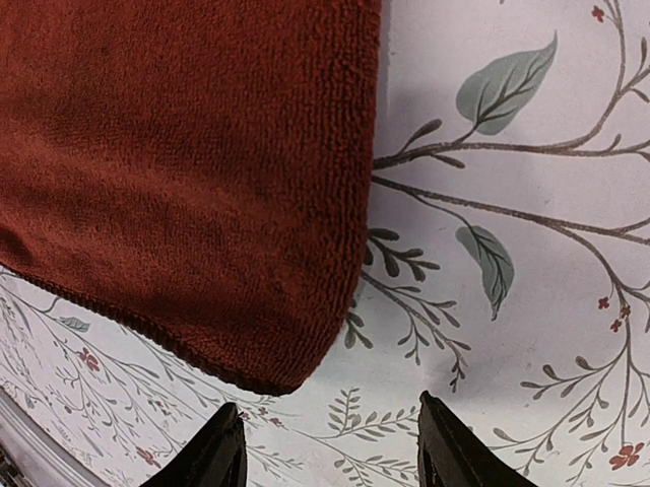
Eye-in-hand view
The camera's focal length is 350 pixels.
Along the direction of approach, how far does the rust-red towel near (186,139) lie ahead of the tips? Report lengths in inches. 0.8 in
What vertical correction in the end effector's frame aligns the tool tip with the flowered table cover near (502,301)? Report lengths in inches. up: 1.4 in
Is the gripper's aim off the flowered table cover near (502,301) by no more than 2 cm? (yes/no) no
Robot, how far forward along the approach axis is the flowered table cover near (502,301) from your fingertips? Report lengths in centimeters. 0.6 cm
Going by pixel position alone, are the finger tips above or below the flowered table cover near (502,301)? below
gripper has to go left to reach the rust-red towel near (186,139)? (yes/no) yes
